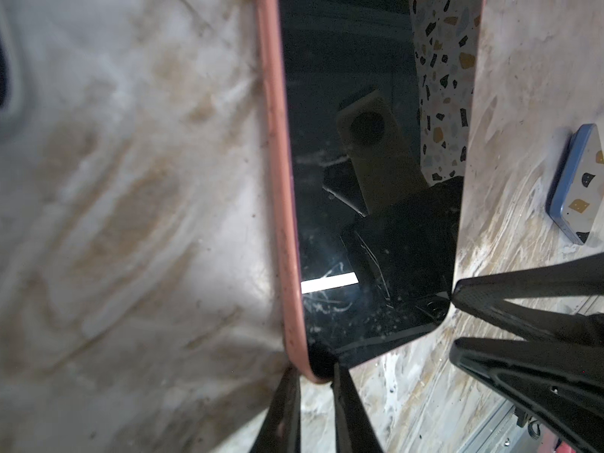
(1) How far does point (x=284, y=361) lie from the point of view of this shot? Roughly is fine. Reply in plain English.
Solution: Point (x=284, y=361) lies at roughly 93 millimetres from the camera.
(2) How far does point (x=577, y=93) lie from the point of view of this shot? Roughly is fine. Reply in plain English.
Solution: Point (x=577, y=93) lies at roughly 181 millimetres from the camera.
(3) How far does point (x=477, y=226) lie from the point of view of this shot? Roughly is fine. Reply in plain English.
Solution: Point (x=477, y=226) lies at roughly 146 millimetres from the camera.
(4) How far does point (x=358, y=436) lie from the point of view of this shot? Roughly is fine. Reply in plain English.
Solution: Point (x=358, y=436) lies at roughly 59 millimetres from the camera.
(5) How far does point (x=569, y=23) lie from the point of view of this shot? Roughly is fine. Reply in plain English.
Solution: Point (x=569, y=23) lies at roughly 153 millimetres from the camera.
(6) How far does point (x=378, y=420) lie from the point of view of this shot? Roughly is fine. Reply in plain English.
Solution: Point (x=378, y=420) lies at roughly 133 millimetres from the camera.
